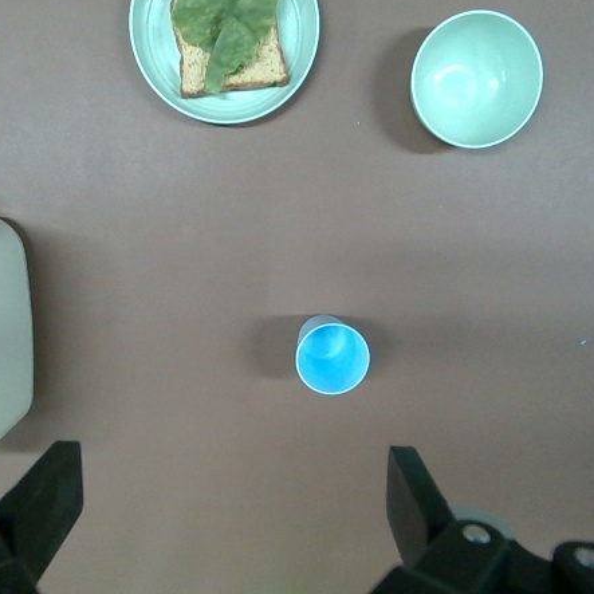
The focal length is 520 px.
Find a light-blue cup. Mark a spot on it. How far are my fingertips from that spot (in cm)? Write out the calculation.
Where the fingertips would meet: pixel (235, 474), depth ≈ 16.4 cm
Light-blue cup: pixel (334, 355), depth ≈ 60.8 cm
Ahead = object depth - fingertip depth = 60.8 - 16.4 = 44.4 cm
Right of the fingertips ≈ 8.8 cm
Down from the fingertips ≈ 2.9 cm
Straight-line distance = √(ahead² + right² + down²) = √(44.4² + 8.8² + 2.9²) = 45.4 cm
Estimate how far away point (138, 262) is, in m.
0.605
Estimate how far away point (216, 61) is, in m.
0.537
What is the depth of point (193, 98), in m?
0.567
